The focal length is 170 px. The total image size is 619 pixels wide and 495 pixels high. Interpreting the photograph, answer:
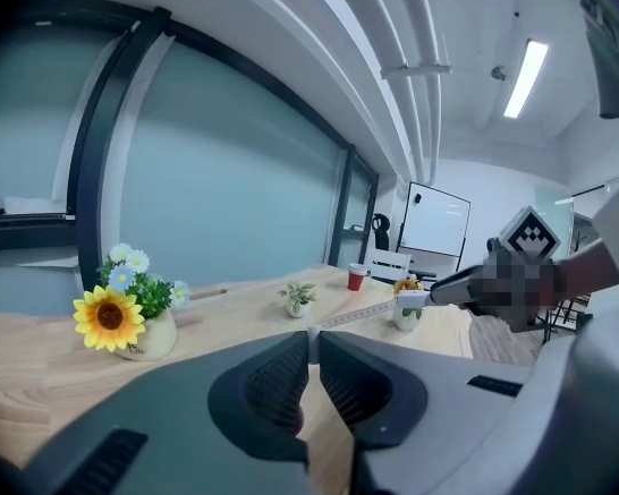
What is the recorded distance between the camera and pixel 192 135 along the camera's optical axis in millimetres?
578

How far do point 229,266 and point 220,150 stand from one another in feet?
1.990

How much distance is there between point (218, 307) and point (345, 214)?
1.423 meters

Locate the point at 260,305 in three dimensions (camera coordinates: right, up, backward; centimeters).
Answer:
(-14.0, -16.4, -45.8)

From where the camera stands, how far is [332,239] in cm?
165.1

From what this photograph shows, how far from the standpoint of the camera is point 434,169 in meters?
1.983

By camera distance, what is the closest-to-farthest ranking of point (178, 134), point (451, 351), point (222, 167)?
1. point (451, 351)
2. point (178, 134)
3. point (222, 167)

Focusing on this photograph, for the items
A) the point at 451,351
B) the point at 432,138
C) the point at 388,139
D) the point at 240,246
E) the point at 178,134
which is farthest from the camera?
the point at 388,139

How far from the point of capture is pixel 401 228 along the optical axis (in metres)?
2.087

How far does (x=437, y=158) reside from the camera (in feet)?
5.372

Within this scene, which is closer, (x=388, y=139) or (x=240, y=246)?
(x=240, y=246)

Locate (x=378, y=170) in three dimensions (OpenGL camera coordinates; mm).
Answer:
(890, 1011, -2012)

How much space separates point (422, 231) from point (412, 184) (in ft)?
2.169

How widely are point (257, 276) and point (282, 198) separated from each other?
1.766 feet

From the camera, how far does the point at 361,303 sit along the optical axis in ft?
1.833

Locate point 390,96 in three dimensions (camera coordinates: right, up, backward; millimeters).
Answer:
(632, 1198, -1001)

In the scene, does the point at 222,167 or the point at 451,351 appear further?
the point at 222,167

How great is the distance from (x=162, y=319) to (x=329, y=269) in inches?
30.78

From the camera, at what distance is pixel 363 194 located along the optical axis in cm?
208.1

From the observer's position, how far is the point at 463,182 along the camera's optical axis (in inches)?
85.37

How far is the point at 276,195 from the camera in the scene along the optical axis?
1.041m

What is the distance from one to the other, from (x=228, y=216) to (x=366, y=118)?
3.892 ft

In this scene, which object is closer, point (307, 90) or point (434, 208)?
point (307, 90)
